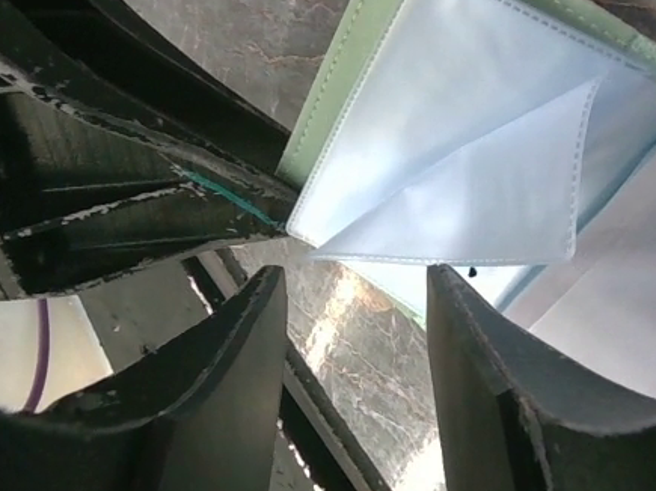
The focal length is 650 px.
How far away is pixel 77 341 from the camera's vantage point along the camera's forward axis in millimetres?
452

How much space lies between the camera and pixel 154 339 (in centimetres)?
35.2

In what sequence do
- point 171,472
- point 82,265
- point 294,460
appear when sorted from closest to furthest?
point 171,472
point 82,265
point 294,460

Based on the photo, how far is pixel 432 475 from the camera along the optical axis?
0.211 m

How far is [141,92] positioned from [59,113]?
1.56 inches

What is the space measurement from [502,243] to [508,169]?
16 millimetres

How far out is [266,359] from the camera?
11.2cm

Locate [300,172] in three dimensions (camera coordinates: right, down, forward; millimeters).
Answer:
(-7, -20, 173)

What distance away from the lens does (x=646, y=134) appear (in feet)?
0.451

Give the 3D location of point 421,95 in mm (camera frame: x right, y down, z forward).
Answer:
(20, -32, 138)

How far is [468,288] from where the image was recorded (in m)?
0.125

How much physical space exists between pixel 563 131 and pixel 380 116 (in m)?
0.039

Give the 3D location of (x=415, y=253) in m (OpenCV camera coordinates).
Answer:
(0.020, 0.002, 0.145)

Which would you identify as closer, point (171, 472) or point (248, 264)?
point (171, 472)

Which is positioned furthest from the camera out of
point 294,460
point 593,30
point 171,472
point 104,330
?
point 104,330

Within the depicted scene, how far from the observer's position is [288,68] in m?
0.241

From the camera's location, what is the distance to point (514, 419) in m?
0.066

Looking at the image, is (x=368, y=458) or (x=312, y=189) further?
(x=368, y=458)

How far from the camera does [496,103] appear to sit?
135mm

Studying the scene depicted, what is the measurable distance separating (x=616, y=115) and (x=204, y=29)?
20.1 cm

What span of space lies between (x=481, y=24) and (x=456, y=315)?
0.061 meters

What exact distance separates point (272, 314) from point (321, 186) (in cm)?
4.2
